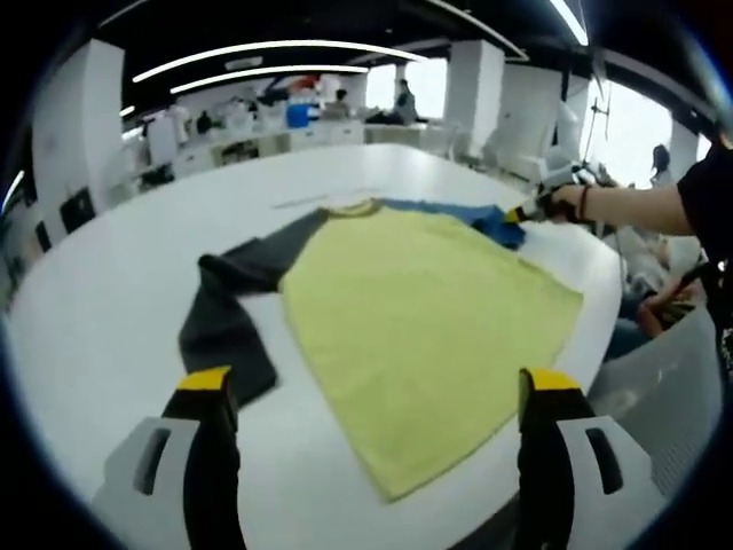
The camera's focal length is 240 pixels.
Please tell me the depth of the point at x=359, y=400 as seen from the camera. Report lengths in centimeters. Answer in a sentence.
The camera sees the point at x=359, y=400 at a depth of 17.7 cm.
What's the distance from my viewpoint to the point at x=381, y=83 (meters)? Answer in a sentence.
The point at x=381, y=83 is at a depth of 4.912 m.
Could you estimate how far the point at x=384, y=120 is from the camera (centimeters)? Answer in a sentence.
The estimated depth of the point at x=384, y=120 from the camera is 244.9 cm.
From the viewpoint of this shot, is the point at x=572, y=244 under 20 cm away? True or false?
false
